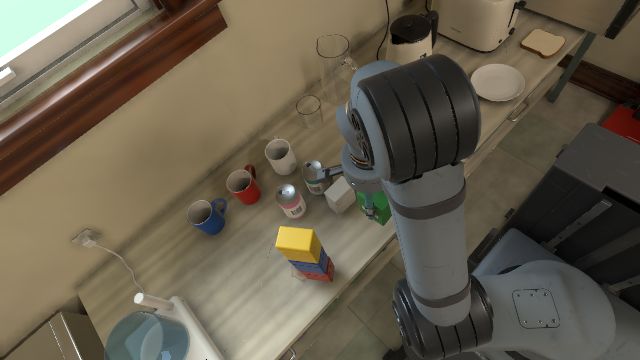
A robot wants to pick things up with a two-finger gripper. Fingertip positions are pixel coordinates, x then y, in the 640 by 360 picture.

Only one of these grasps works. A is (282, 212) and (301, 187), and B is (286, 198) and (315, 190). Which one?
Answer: A

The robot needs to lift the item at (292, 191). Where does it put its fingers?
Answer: [[275, 206], [302, 190]]

